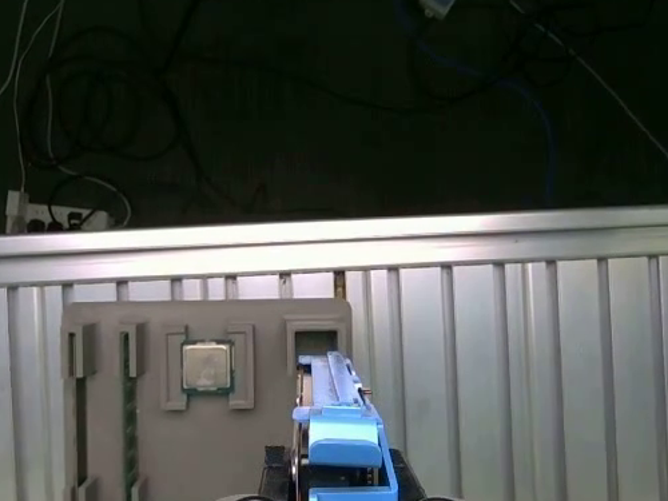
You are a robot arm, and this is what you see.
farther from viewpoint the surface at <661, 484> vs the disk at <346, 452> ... The surface at <661, 484>
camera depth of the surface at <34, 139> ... 119.2 centimeters
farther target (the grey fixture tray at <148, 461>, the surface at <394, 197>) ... The surface at <394, 197>
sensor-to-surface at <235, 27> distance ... 122.7 centimeters
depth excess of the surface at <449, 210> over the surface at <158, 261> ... 87.9 centimeters
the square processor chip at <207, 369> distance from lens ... 36.1 centimeters
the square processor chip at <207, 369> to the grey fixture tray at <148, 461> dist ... 8.2 centimeters
